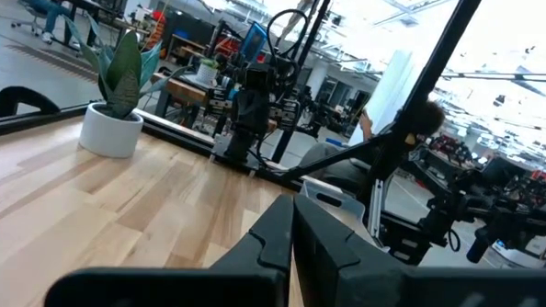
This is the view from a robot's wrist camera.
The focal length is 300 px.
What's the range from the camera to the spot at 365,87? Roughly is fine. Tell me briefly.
491 cm or so.
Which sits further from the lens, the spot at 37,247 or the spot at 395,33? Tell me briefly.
The spot at 395,33 is the more distant one.
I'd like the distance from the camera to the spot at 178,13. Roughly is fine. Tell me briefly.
It's about 470 cm away.
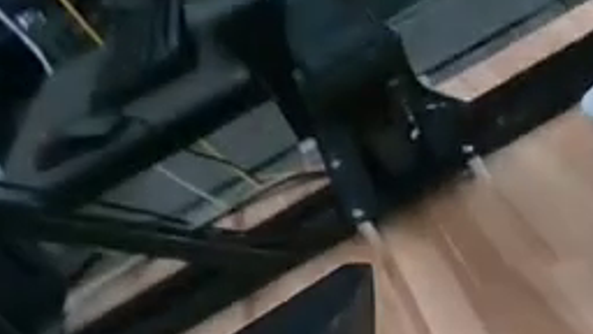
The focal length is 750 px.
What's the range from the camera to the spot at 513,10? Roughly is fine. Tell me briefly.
308 cm or so.
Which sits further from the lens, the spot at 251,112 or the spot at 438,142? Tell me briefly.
The spot at 251,112 is the more distant one.
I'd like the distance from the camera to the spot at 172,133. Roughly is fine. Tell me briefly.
It's about 99 cm away.
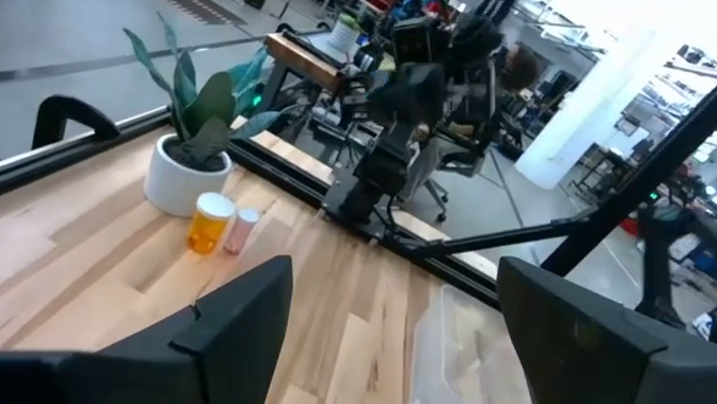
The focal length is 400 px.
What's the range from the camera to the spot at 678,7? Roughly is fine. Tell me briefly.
398 cm or so.
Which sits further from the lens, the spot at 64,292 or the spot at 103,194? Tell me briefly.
The spot at 103,194 is the more distant one.
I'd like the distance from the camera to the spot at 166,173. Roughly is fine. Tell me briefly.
It's about 51 cm away.
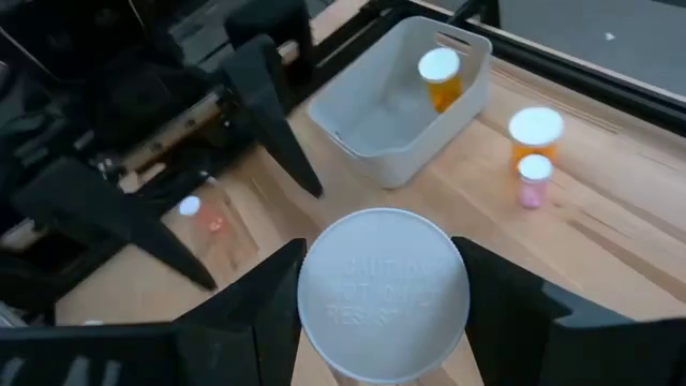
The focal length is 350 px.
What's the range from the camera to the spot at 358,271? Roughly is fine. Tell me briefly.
9 cm or so.
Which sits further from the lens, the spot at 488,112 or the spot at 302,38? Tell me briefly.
The spot at 488,112 is the more distant one.
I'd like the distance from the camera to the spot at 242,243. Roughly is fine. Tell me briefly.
It's about 46 cm away.
